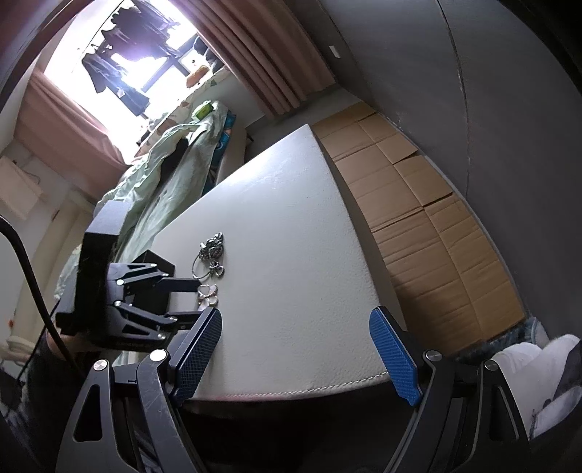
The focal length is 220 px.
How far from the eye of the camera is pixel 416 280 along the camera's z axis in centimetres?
53.2

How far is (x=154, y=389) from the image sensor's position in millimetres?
54

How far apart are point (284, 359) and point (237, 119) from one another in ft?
5.918

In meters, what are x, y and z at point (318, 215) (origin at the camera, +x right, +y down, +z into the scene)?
(0.023, -0.034, 0.212)

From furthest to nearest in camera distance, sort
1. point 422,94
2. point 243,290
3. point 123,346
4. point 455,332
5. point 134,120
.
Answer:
point 134,120 > point 422,94 > point 455,332 > point 243,290 > point 123,346

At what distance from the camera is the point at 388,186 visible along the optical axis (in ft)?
2.378

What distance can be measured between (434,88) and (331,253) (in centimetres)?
56.2

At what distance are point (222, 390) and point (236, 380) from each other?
0.021 m

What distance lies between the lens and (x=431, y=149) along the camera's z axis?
625 mm

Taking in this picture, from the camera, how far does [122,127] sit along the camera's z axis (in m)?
1.717

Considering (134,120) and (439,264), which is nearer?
(439,264)

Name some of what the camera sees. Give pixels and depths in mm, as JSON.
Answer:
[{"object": "brooch", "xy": [208, 293], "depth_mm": 253}]

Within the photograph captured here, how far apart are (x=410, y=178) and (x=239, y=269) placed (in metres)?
0.706

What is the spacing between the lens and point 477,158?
37.1 centimetres

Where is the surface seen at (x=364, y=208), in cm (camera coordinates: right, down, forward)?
(24.2, -14.5, 74.1)

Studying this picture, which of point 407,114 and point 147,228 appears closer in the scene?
point 147,228

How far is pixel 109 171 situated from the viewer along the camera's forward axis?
4.990 ft

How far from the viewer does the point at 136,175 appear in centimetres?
109.3
